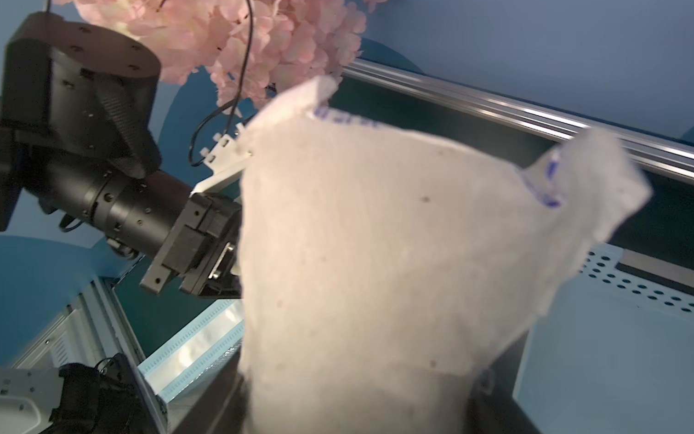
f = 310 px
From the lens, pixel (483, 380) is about 8.2 cm away.
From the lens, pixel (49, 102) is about 17.7 cm away.
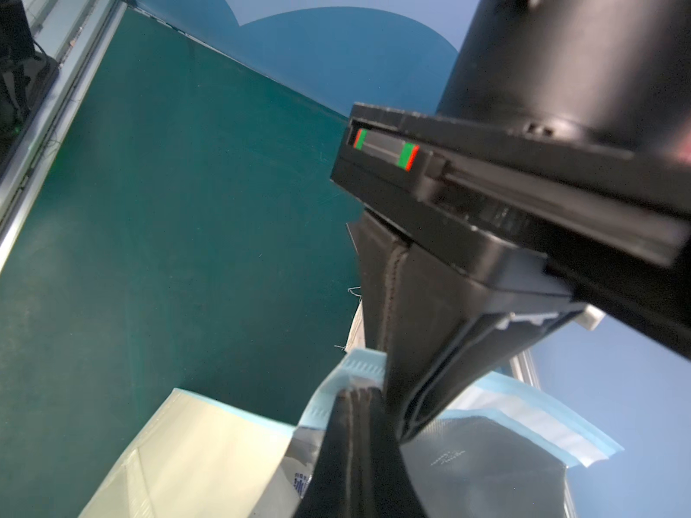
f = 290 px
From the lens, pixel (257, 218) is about 42.0 cm away.
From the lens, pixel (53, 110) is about 32.0 cm away.
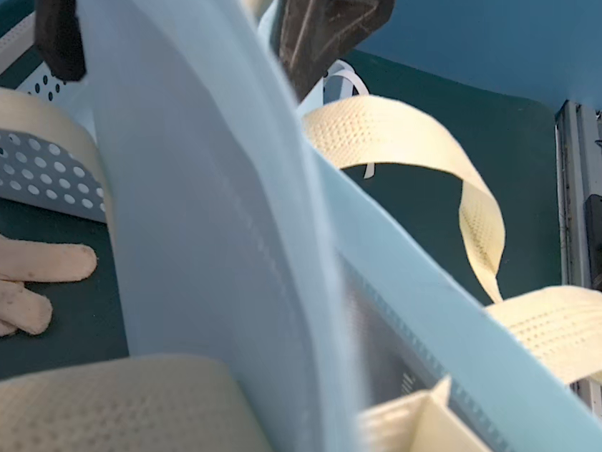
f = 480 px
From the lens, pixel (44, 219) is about 40.3 cm away.
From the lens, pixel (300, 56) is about 11.9 cm away.
